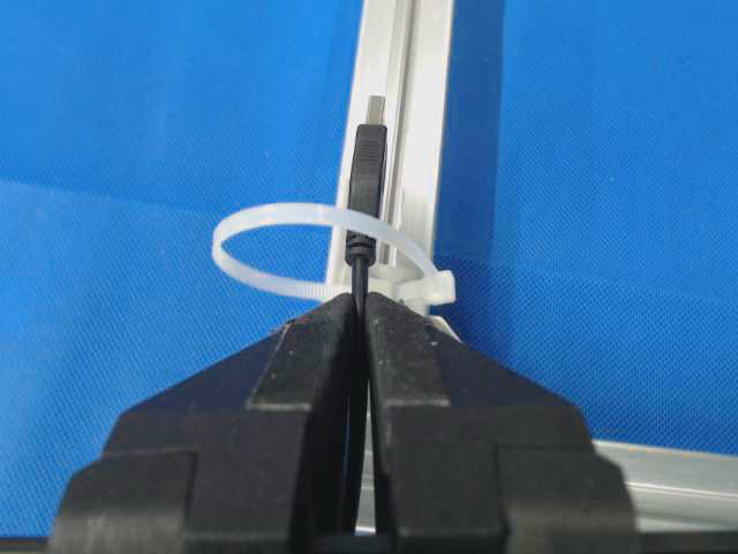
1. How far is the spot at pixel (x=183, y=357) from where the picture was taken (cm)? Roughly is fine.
22 centimeters
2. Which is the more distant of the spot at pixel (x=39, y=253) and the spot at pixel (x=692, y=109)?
The spot at pixel (x=692, y=109)
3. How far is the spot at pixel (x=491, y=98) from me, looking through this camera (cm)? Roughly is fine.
27 centimeters
